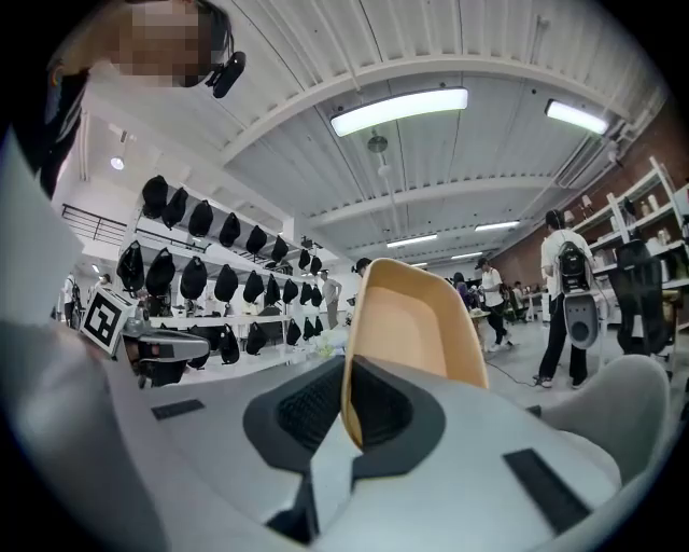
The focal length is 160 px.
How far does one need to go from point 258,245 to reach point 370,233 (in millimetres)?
3143

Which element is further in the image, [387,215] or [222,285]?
[387,215]

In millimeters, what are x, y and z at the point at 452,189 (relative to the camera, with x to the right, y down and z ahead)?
(1694, -1406, 2167)

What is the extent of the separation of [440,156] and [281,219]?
2627 mm

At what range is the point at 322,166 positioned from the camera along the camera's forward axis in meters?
1.902

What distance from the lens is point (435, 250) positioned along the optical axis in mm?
4738

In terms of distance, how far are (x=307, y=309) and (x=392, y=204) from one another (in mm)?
2067

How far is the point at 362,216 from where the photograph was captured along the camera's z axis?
10.450ft

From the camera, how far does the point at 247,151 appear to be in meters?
1.457

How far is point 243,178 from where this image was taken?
1710mm

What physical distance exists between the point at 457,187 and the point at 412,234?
6.479ft

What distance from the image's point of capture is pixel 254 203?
2.066 m

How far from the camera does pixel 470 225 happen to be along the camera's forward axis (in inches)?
141.09

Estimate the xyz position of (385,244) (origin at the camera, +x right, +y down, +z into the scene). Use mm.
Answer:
(1097, -920, 4539)

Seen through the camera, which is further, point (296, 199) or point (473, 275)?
point (473, 275)

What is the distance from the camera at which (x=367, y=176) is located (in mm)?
2148
